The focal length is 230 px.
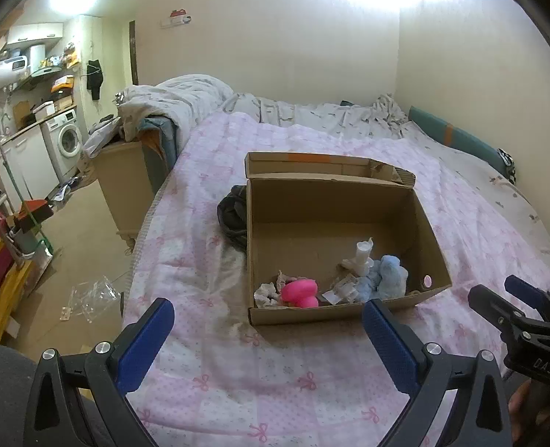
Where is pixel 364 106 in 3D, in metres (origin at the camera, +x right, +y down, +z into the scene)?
(0.749, -0.986, 1.608)

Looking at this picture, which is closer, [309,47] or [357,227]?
[357,227]

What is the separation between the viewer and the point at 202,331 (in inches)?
10.22

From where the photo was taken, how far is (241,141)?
0.74m

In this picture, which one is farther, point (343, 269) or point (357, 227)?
point (357, 227)

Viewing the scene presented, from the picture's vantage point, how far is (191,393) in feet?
0.64

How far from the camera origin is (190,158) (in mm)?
550

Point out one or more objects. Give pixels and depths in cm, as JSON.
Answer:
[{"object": "pink quilt", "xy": [234, 380], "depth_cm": 21.6}]

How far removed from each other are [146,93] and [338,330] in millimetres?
910

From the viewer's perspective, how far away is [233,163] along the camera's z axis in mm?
613

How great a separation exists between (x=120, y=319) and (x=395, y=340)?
1.01 metres

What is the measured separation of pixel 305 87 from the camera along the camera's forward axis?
1509 mm

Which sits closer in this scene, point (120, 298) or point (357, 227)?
point (357, 227)

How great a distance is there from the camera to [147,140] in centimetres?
46.7

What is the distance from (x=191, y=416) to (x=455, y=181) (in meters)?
1.10

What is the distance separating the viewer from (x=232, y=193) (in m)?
0.42

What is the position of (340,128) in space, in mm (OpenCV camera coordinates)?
(351, -509, 1096)

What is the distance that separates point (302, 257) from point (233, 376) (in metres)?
0.21
